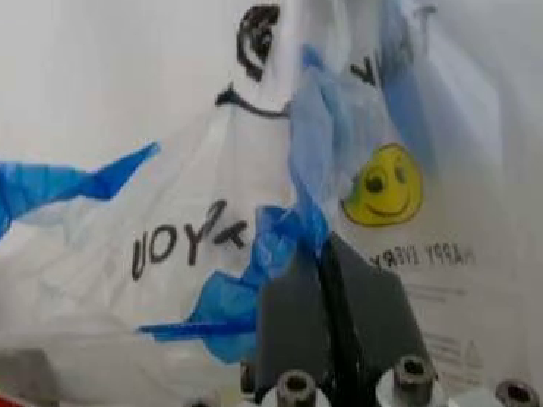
Distance of the spot at [410, 15] from the lens? (Unit: centimetres) About 45.7 centimetres.
So is the spot at [461, 73] further from the camera than 60 centimetres, would you say? No.
Let me know whether the spot at [262, 50] is farther from the camera than 30 centimetres. Yes.
How far does the camera sit from the spot at [101, 78]? (Unit: centimetres) About 66.4 centimetres.
What distance is the spot at [35, 141] from the camera at? (Unit: centimetres) About 75.3 centimetres.
